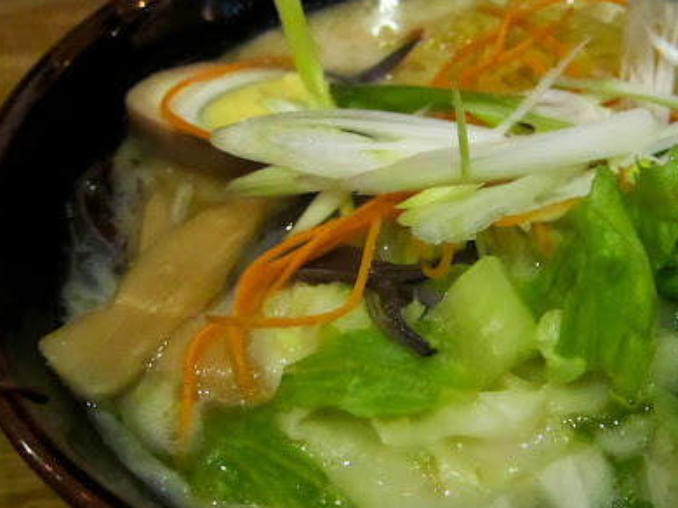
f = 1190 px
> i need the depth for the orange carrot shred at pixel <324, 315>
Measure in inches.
It's roughly 7.9 in from the lens.
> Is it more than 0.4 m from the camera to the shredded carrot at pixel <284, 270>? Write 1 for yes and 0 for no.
0
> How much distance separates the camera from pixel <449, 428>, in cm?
Depth: 19.1 cm.
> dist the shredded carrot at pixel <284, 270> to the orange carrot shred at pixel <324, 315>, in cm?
Just about 1.2 cm.
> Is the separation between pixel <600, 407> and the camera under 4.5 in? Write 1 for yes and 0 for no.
0
